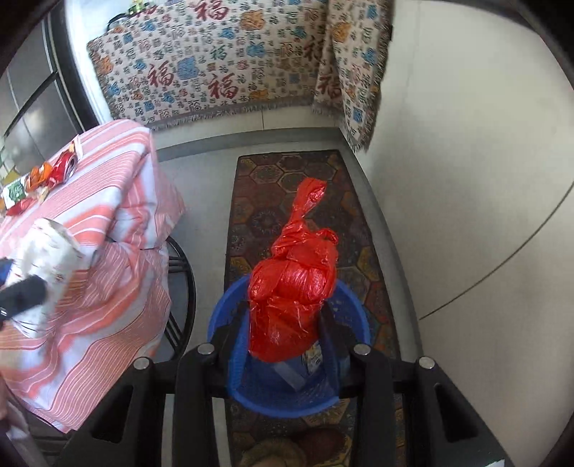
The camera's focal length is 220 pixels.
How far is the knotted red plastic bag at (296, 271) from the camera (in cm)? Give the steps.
True size ≈ 4.0 cm
Edge pixels: (262, 260), (335, 285)
Size in the image = √((335 - 262)² + (285 - 260)²) = 77 px
Distance = focal length · true size / size in the image = 220 · 4.0 / 77 = 11.4 cm
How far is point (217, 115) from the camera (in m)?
0.72
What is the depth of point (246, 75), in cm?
59.5
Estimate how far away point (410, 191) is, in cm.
41.2
